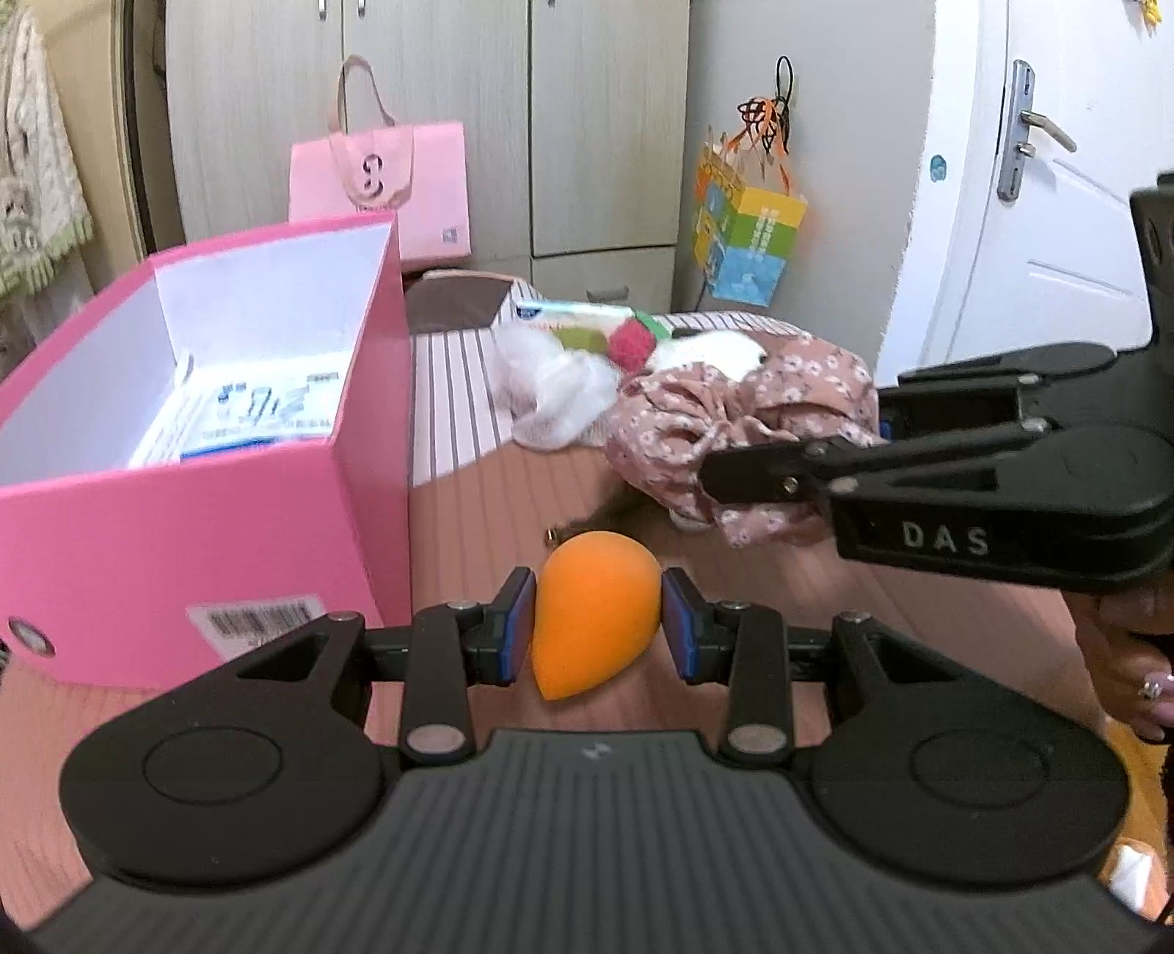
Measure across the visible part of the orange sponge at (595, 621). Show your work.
Real size: about 4.5 cm
Endpoints: (593, 687), (598, 532)
Size in the image = sqrt((598 - 593)^2 + (687 - 532)^2) = 155 px
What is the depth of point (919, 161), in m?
0.527
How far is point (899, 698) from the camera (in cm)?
6.2
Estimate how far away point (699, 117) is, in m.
1.020
